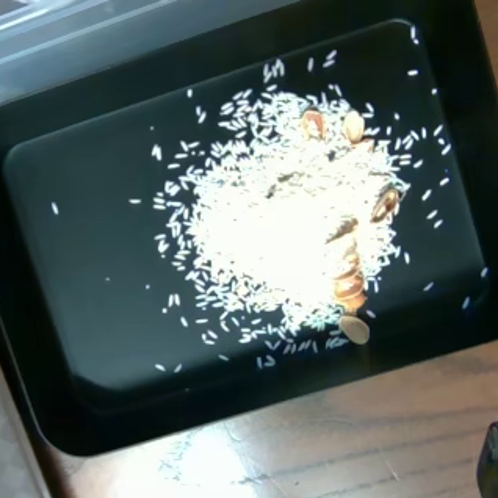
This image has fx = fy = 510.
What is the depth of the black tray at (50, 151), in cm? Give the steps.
Real size ≈ 19.6 cm
Opposite edges: (196, 38), (298, 395)
Size in the image = sqrt((298 - 196)^2 + (395 - 38)^2) = 371 px
Depth = focal length * real size / size in the image = 510 * 19.6 / 371 = 26.9 cm
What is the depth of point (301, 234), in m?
0.290
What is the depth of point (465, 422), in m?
0.301
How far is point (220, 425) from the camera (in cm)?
30.7
